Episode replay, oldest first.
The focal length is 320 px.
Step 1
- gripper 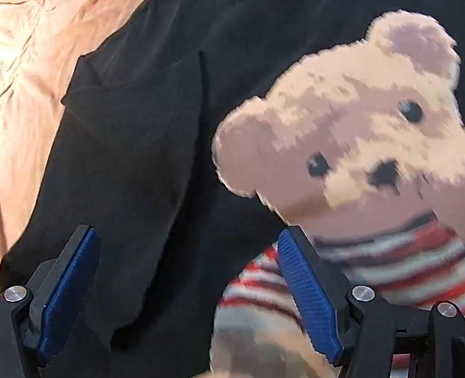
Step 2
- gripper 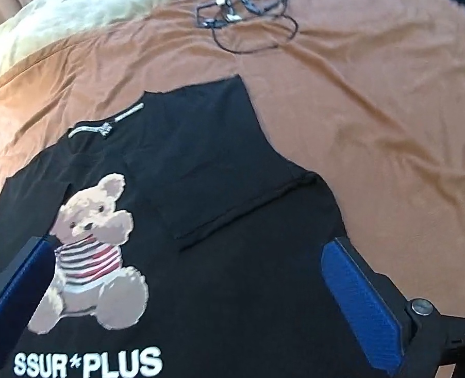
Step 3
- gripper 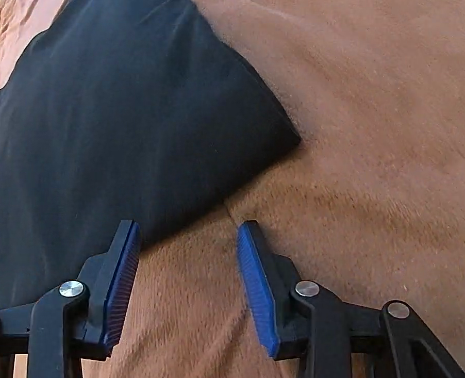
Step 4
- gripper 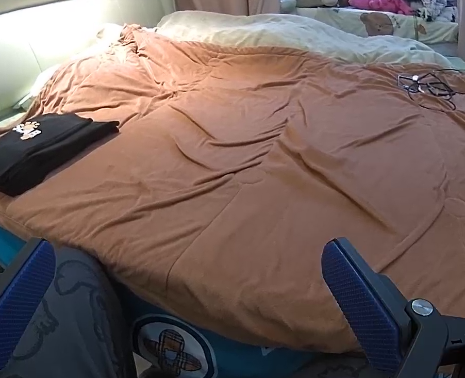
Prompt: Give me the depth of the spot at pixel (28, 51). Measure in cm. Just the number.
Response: 109.8

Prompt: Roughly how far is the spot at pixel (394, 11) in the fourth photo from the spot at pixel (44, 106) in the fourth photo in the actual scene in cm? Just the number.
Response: 187.7

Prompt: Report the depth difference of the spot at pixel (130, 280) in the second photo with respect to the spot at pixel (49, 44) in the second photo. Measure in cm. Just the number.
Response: -44.5

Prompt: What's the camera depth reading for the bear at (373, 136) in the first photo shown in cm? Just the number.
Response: 12.7

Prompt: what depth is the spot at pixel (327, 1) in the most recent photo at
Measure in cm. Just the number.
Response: 169.4

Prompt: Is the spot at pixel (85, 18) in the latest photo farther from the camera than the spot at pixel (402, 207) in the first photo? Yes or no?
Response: Yes.

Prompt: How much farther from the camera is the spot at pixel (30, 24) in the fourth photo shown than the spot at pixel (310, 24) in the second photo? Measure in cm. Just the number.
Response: 51.6

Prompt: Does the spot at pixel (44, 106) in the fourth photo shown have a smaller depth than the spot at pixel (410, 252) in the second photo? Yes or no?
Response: No.

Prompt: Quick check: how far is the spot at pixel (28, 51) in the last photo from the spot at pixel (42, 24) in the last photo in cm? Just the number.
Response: 16.7

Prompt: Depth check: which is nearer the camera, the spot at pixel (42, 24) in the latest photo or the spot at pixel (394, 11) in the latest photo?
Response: spot at pixel (42, 24) in the latest photo

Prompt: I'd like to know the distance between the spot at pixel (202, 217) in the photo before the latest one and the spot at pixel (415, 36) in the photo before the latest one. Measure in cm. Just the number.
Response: 12.3

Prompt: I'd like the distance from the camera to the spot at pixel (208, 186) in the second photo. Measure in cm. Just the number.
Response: 42.0

